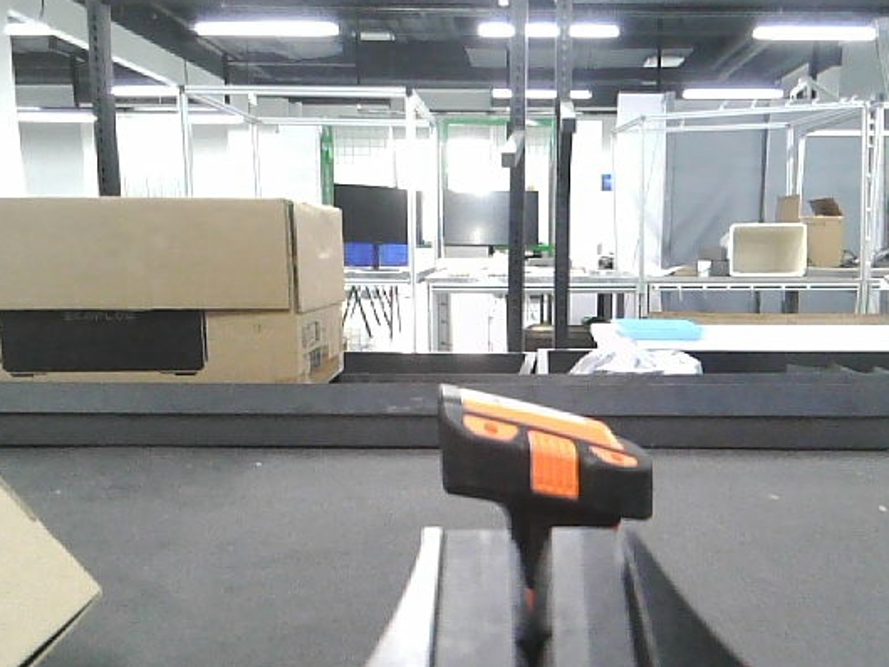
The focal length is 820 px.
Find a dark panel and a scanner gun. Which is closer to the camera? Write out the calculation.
Dark panel: pixel (103, 342), depth: about 101.5 cm
Scanner gun: pixel (545, 456), depth: about 34.5 cm
Compare the depths: 34.5 < 101.5
Answer: scanner gun
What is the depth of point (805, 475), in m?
0.870
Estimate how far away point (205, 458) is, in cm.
95.7
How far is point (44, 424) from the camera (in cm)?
100.3
